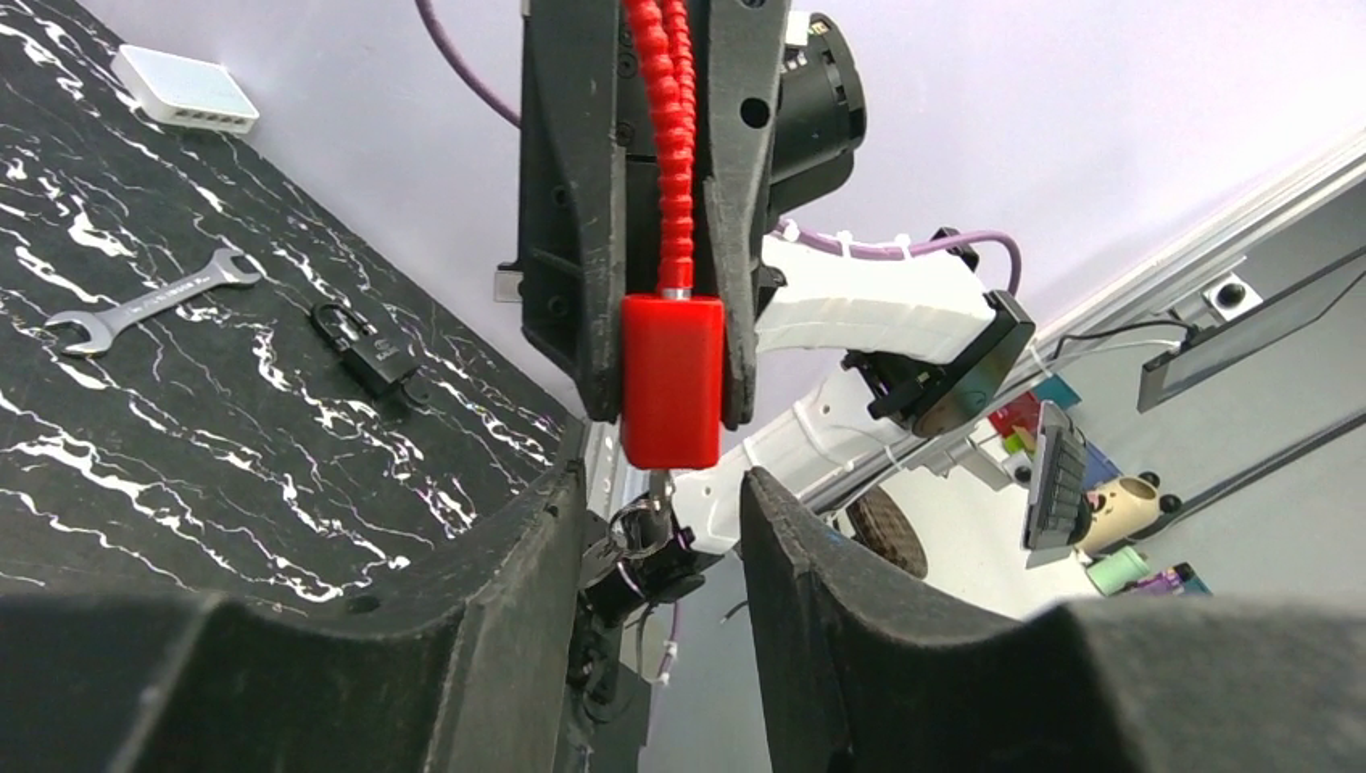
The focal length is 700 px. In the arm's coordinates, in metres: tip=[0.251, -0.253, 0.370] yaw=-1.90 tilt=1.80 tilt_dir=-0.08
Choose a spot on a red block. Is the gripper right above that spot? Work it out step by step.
Red block: at (669, 374)
Where the gripper would land: below the image
Error right in the image ≈ -0.020 m
Error up in the image ≈ -0.011 m, after correcting for the viewing angle (in raw pixels, the point is above the landing spot)
Image right, in the arm's axes = (cos(yaw), sin(yaw)) = (cos(-1.90), sin(-1.90)) = (-0.323, -0.946)
Image up, in the arm's axes = (-sin(yaw), cos(yaw)) = (0.946, -0.323)
Move = error right × image right + error up × image up = -0.020 × (-0.323, -0.946) + (-0.011) × (0.946, -0.323) = (-0.004, 0.022) m
Goal = tip + move = (0.251, -0.253) + (-0.004, 0.022) = (0.247, -0.231) m
Distance to move = √((-0.004)² + 0.022²) = 0.022 m
Lined up (within 0.02 m)? 0.022 ≥ 0.02, so no
